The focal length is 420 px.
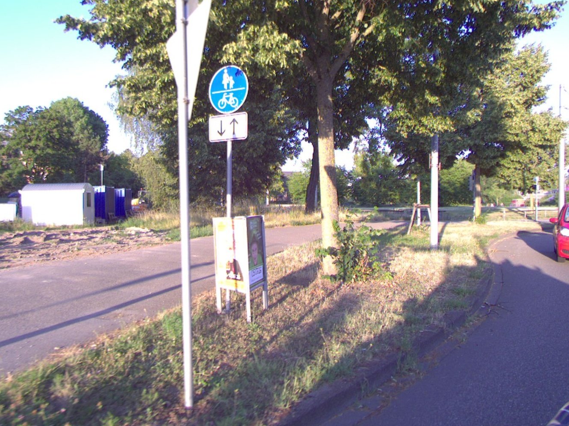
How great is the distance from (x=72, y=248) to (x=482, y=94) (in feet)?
75.9

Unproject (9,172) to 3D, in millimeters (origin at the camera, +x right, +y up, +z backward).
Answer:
(-42766, 5979, -61435)

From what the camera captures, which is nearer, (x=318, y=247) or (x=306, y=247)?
(x=318, y=247)

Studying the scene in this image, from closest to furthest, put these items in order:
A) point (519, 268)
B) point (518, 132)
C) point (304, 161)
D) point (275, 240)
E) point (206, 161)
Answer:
point (519, 268) → point (275, 240) → point (206, 161) → point (518, 132) → point (304, 161)

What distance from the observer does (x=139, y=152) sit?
2564cm

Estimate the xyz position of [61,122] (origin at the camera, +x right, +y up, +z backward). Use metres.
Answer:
(-36.39, 14.19, -65.05)

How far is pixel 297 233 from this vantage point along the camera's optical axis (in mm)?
16986

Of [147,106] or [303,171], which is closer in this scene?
[147,106]

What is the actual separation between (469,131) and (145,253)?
20157 millimetres

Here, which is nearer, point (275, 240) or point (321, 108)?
point (321, 108)

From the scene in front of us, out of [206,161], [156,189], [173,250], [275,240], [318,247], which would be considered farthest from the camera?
[156,189]

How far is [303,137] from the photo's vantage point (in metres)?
10.3

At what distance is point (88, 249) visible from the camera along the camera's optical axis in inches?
424

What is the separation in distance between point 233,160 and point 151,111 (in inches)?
462

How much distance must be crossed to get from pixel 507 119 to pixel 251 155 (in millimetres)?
12274

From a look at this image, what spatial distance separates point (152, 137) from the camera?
24052mm

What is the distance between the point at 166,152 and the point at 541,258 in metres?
15.2

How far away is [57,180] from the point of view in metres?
64.0

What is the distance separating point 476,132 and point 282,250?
15655mm

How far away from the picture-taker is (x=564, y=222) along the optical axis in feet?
37.2

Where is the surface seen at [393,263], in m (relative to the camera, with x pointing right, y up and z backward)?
(2.32, -1.06, -9.59)

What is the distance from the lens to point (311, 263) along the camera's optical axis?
9304 millimetres

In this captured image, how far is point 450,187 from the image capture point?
6751 centimetres
